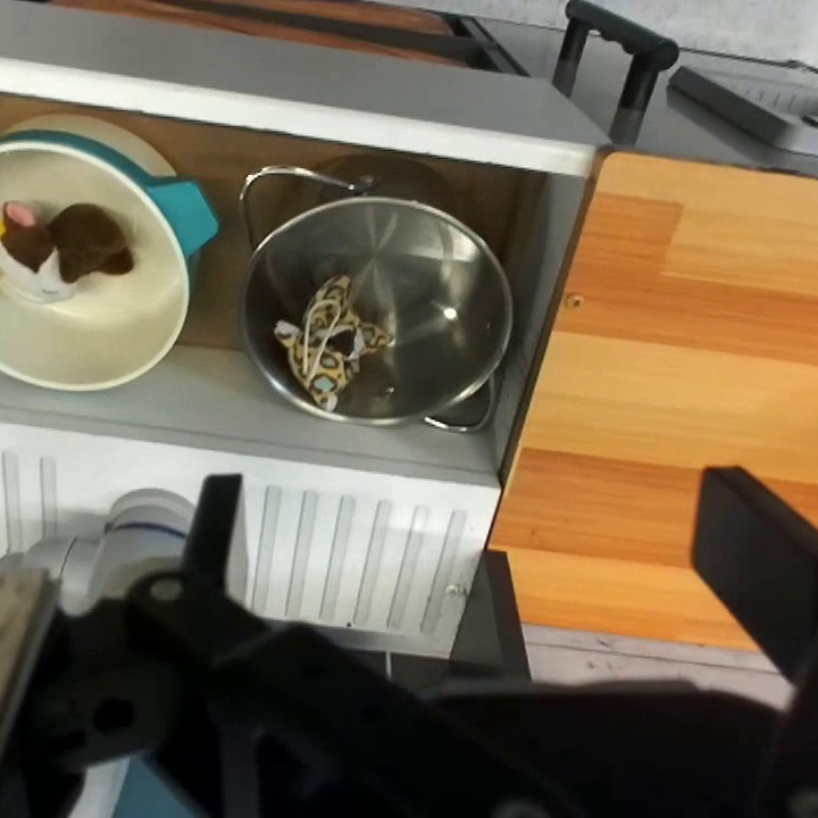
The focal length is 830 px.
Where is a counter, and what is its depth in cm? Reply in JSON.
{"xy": [725, 307], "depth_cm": 32.6}
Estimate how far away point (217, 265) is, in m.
0.421
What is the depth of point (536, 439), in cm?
36.0
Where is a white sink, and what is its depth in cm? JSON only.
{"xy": [180, 98], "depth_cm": 31.3}
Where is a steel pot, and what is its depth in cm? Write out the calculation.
Position in the image: (441, 295)
Opposite edges: (245, 293), (511, 328)
Apparent span = √((511 - 245)² + (328 - 293)²) = 268 px
Physical span ≈ 12.3 cm
Depth = focal length · physical span / apparent span = 830 · 12.3 / 268 = 38.1 cm
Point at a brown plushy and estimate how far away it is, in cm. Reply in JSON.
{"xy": [83, 241], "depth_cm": 39.1}
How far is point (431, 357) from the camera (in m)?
0.398
